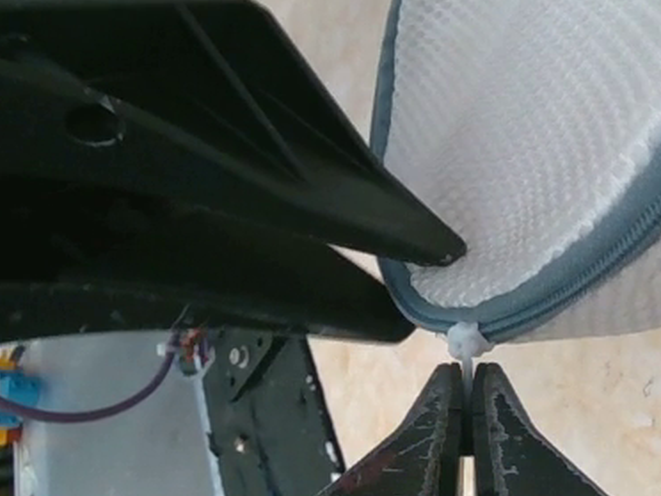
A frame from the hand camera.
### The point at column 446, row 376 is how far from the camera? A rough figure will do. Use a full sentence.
The z-distance from the camera to the point at column 446, row 376 is 13 centimetres.

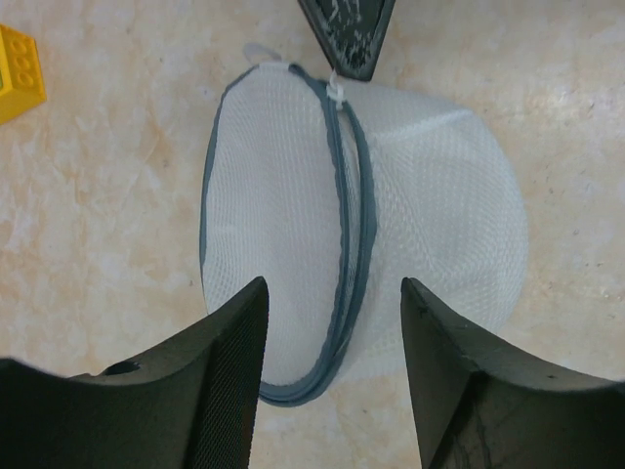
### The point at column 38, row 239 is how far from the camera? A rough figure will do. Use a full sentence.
The z-distance from the camera to the point at column 38, row 239 is 41 centimetres.

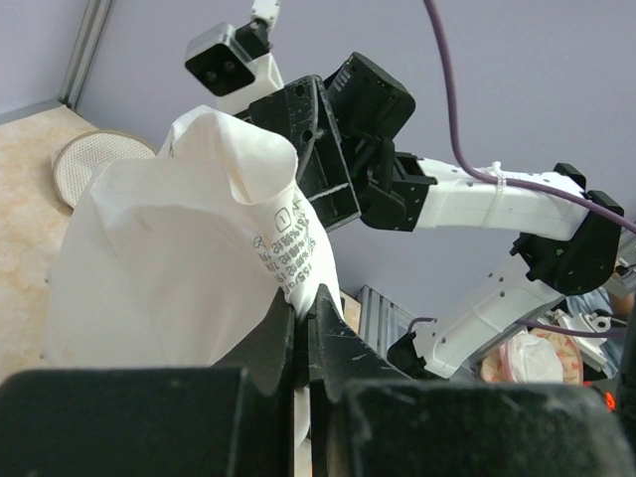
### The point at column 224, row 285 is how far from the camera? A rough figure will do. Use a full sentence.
The z-distance from the camera to the point at column 224, row 285 is 15 centimetres.

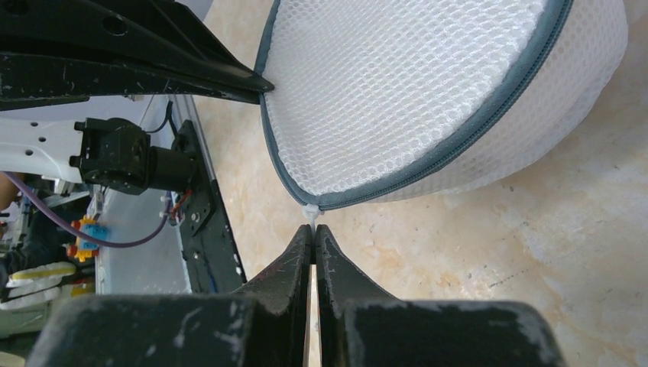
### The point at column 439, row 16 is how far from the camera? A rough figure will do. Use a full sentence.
The z-distance from the camera to the point at column 439, row 16 is 12 centimetres.

